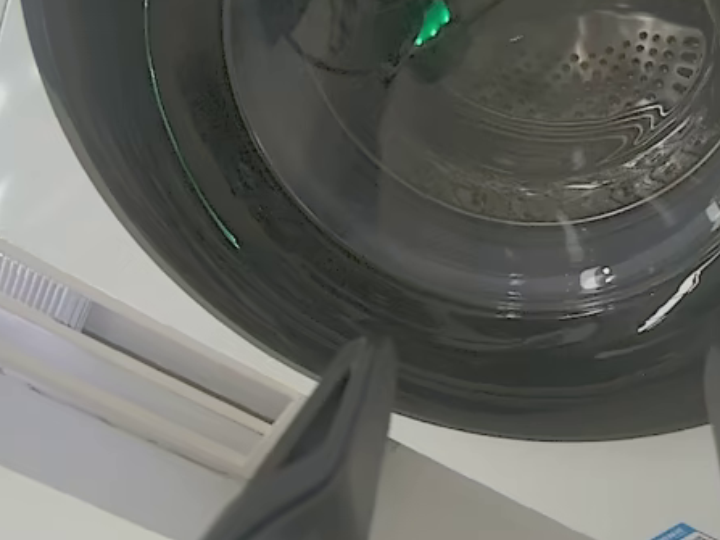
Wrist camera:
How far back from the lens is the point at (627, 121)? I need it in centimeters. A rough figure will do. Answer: approximately 43 centimeters
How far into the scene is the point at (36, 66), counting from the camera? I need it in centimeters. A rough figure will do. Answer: approximately 47 centimeters
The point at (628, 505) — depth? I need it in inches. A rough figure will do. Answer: approximately 23 inches
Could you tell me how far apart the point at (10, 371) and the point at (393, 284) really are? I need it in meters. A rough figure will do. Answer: approximately 1.42 meters
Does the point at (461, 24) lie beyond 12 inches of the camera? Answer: yes
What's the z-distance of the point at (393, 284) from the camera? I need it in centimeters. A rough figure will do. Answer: approximately 50 centimeters
